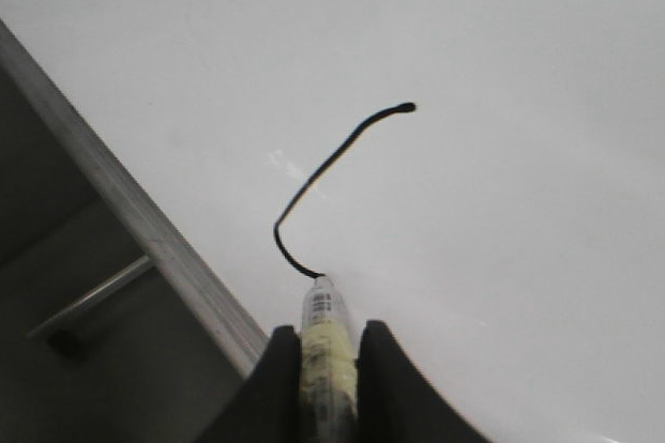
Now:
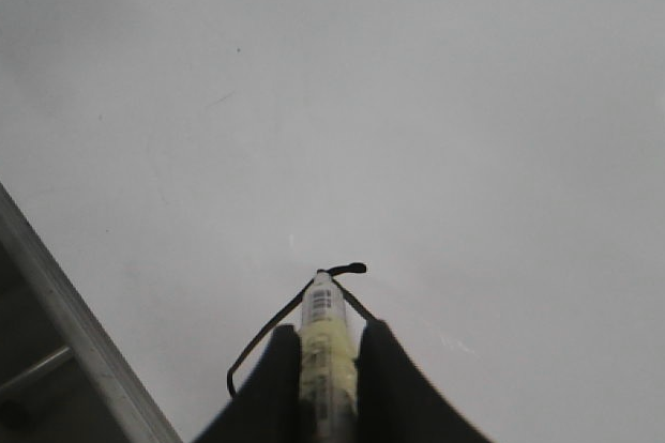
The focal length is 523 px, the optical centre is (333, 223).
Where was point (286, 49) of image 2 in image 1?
out of view
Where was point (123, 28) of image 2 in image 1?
out of view
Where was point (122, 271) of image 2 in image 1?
[179, 146]
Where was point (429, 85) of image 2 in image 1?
out of view
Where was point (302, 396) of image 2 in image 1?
on the gripper
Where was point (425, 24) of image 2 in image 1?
out of view
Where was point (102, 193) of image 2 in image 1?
[156, 73]
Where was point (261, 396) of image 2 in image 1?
on the gripper
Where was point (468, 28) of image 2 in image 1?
out of view
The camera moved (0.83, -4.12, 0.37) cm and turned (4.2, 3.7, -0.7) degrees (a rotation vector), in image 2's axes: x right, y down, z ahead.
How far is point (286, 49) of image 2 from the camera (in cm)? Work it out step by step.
Match in image 1: out of view, so can't triangulate
Estimated depth: about 24.5 cm
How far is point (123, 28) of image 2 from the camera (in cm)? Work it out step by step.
Match in image 1: out of view, so can't triangulate
Estimated depth: about 27.6 cm
